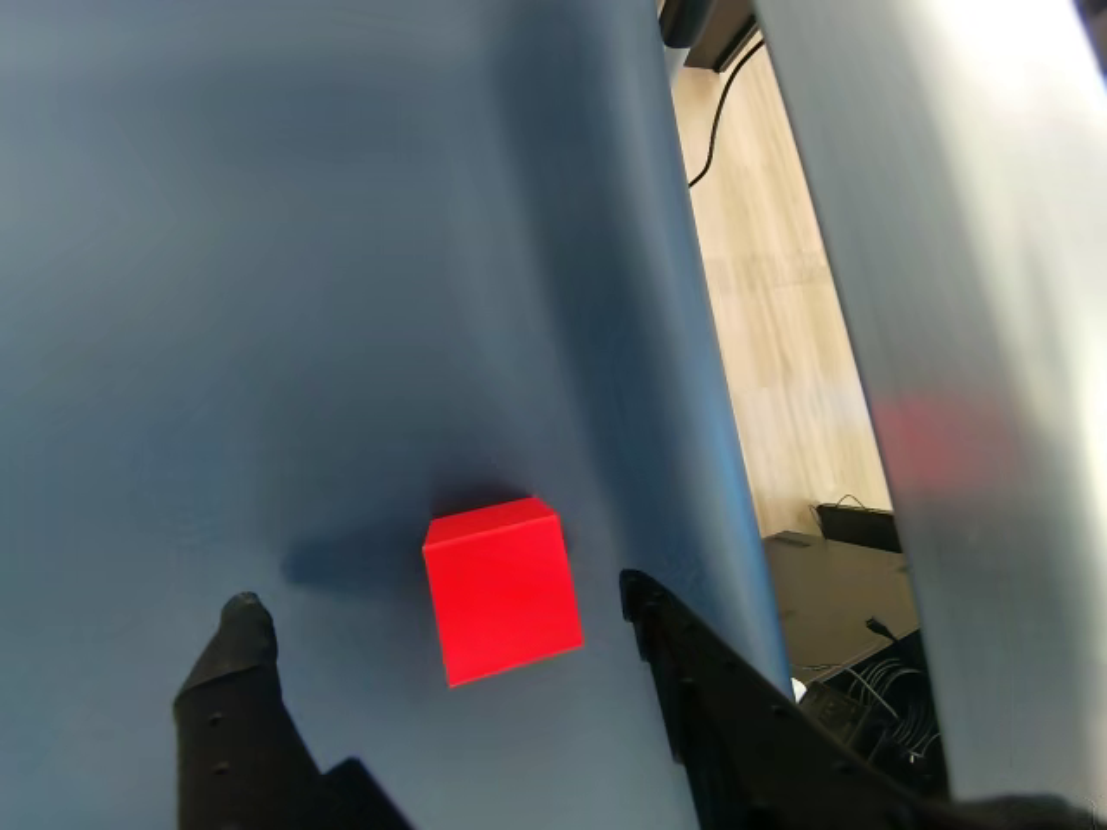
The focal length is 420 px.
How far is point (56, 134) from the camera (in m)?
0.114
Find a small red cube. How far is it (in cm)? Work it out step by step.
Location: (497, 562)
Endpoints: (434, 604), (570, 574)
Span in the image = √((570 − 434)² + (604 − 574)²) = 139 px
Physical span ≈ 3.5 cm
Depth = focal length × physical span ÷ span in the image = 420 × 3.5 ÷ 139 = 10.6 cm
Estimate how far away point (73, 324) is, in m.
0.115
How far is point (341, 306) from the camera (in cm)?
13.1
